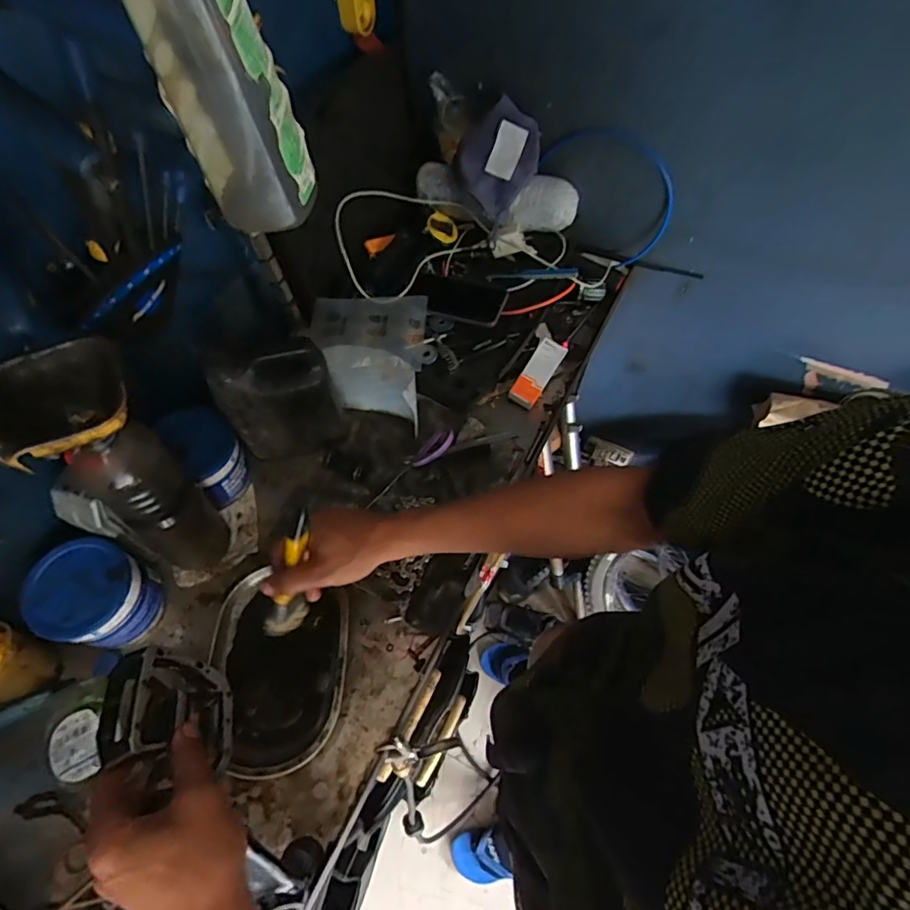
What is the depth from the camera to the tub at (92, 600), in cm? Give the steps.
Edges: (19, 596), (165, 595)
True span across the line of sight ~ 16.2 cm
Span in the image = sqrt((165 - 19)**2 + (596 - 595)**2) = 146 px
Focal length ~ 520 px
Depth = focal length * true span / span in the image = 520 * 16.2 / 146 = 57.7 cm
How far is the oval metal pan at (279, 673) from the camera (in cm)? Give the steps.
Edges: (268, 566), (247, 780)
True span across the line of sight ~ 24.1 cm
Span in the image = sqrt((268 - 247)**2 + (780 - 566)**2) = 215 px
Depth = focal length * true span / span in the image = 520 * 24.1 / 215 = 58.3 cm
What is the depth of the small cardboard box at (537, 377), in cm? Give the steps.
Edges: (556, 342), (518, 404)
True span across the line of sight ~ 10.8 cm
Span in the image = sqrt((556 - 518)**2 + (404 - 342)**2) = 73 px
Depth = focal length * true span / span in the image = 520 * 10.8 / 73 = 76.9 cm
